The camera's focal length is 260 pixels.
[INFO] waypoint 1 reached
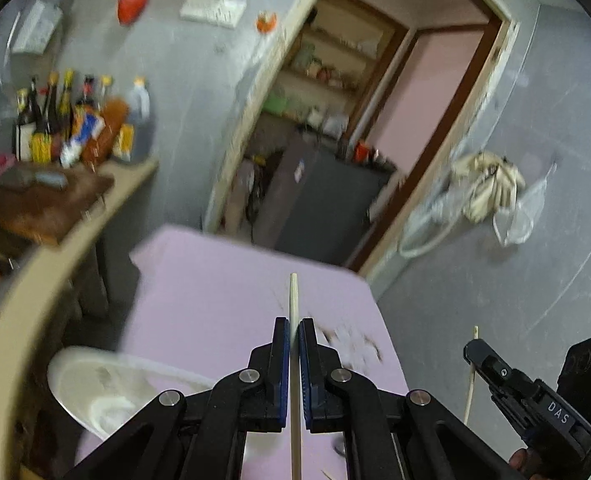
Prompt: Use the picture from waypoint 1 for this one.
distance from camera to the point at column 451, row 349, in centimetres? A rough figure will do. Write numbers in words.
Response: Seventy-two centimetres

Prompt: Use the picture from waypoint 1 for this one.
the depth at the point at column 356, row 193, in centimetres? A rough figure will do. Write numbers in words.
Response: One hundred thirty-one centimetres

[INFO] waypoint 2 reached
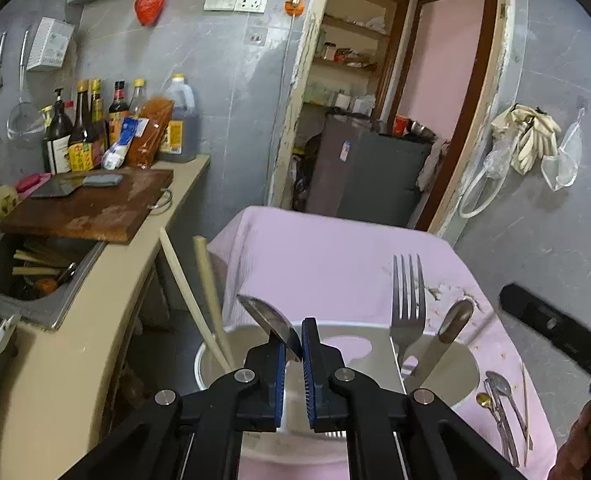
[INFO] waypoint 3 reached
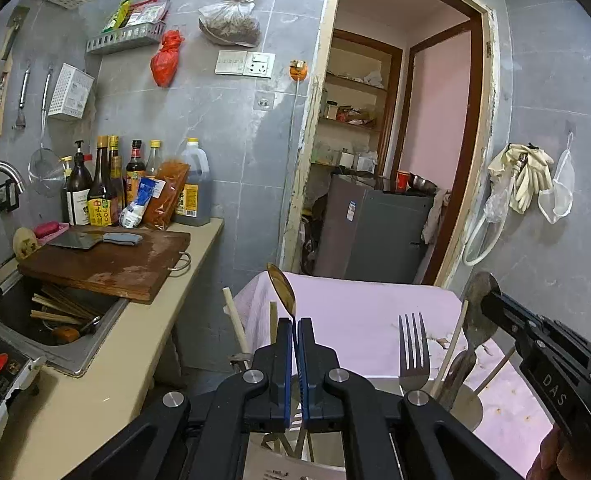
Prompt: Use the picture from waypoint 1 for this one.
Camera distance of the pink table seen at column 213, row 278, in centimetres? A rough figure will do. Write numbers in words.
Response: Forty-three centimetres

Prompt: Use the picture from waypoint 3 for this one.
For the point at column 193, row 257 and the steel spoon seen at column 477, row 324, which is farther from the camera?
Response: The point at column 193, row 257

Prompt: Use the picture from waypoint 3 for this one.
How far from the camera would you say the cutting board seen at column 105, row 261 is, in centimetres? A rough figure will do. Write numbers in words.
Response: Forty centimetres

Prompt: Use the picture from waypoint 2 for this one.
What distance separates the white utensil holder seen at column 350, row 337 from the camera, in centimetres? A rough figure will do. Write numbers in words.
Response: Sixteen centimetres

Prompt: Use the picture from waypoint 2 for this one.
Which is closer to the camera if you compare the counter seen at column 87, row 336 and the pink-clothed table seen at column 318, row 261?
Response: The counter

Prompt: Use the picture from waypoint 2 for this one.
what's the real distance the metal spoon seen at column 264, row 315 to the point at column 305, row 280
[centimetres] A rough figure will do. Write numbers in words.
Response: Twenty-six centimetres

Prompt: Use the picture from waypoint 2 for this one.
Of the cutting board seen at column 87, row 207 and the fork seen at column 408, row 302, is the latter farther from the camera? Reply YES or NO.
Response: NO

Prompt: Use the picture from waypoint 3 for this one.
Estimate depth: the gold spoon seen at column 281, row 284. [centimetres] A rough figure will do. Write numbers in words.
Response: Thirteen centimetres

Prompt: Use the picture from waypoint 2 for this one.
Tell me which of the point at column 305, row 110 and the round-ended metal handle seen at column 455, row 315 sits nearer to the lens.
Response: The round-ended metal handle seen at column 455, row 315

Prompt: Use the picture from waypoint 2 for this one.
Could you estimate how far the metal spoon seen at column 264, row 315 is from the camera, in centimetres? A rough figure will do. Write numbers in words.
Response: Ten centimetres

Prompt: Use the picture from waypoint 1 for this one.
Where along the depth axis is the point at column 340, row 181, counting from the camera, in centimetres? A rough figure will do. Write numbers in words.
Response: One hundred twenty-five centimetres

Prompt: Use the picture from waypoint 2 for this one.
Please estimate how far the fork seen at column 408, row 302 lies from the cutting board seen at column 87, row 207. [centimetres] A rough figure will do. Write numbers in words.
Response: Fifty centimetres

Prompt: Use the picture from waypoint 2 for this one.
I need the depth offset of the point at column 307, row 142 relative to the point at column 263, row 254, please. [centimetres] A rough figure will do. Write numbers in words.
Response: One hundred thirty-five centimetres

